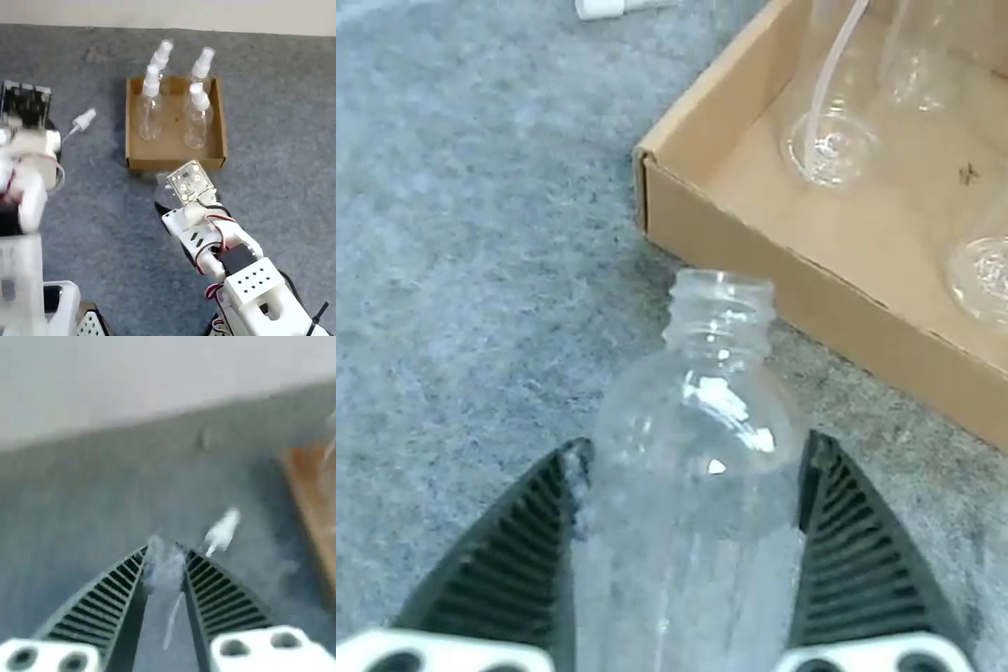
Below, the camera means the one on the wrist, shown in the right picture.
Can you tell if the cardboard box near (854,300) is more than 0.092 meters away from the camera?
Yes

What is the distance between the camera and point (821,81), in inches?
Around 9.2 inches

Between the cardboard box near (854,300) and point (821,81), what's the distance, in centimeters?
Around 11.1 centimeters

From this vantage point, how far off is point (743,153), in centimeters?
Around 22.3 centimeters

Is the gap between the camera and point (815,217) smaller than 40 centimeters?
Yes

